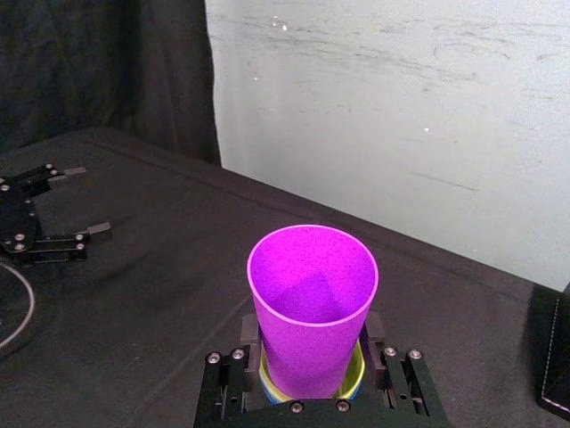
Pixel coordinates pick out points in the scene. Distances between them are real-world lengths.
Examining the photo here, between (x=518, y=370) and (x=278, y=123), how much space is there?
674 millimetres

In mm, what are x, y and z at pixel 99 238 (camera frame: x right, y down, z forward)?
(-172, 17, 317)

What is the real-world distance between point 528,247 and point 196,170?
595mm

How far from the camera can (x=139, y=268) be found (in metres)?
0.401

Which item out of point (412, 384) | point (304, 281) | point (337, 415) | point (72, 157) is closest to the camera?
point (337, 415)

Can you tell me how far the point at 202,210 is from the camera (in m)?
0.496

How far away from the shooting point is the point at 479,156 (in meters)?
0.591

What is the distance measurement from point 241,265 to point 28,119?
0.561 meters

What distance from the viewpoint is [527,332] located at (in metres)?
0.331

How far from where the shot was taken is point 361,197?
2.574 ft

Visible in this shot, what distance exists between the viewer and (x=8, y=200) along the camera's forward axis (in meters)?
0.303

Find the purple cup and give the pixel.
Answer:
[312,313]

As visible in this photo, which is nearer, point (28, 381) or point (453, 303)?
point (28, 381)

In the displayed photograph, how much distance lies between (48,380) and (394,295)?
327mm

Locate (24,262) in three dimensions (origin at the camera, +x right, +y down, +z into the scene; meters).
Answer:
(-0.222, 0.036, 0.291)

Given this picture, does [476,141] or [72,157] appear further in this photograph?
[72,157]

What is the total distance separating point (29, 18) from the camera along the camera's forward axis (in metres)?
0.590

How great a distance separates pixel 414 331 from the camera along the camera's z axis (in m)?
0.333
